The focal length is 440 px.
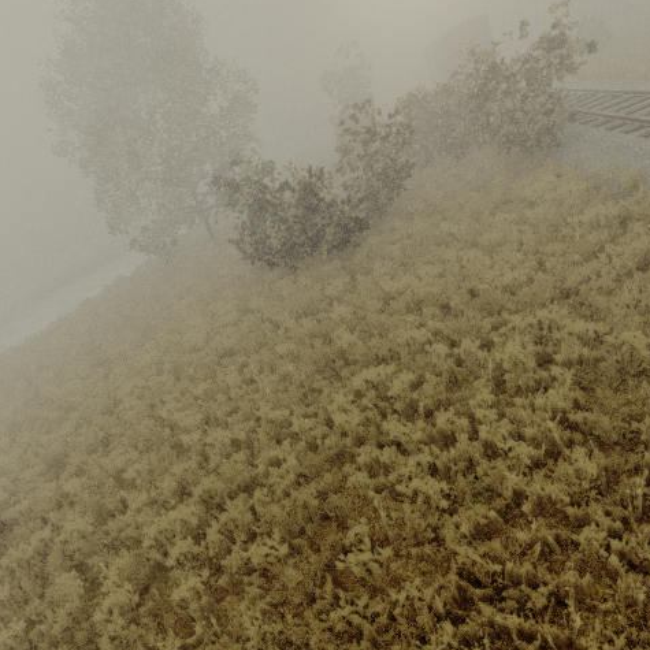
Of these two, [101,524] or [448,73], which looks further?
[448,73]

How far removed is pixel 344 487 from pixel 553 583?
3.11m

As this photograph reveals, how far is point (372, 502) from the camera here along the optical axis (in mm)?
6161

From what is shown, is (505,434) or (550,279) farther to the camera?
(550,279)

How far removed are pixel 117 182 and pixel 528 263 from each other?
23433 millimetres

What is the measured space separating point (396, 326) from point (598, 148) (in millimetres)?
9413

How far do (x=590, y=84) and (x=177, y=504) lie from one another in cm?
2659

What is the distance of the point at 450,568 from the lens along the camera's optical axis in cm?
479

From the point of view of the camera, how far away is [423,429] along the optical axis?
6.78 metres

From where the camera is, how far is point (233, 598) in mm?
5535

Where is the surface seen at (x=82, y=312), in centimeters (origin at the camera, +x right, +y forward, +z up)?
(-1571, 2709, 75)

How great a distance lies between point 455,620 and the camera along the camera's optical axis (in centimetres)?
447

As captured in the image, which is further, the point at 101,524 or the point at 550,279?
the point at 550,279

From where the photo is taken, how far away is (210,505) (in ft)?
23.2

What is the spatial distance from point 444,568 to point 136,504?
5538mm

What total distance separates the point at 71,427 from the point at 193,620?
9345 mm

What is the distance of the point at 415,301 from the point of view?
11044 millimetres

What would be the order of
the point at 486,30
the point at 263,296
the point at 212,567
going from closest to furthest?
the point at 212,567 < the point at 263,296 < the point at 486,30

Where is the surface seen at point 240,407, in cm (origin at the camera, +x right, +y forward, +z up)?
(-186, 922, -180)

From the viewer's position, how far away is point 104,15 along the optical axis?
69.2 feet

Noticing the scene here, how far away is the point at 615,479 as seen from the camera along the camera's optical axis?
17.5 feet

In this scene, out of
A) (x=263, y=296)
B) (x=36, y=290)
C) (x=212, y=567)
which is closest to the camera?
(x=212, y=567)

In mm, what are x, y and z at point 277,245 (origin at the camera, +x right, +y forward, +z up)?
(-1872, 16672, 2905)
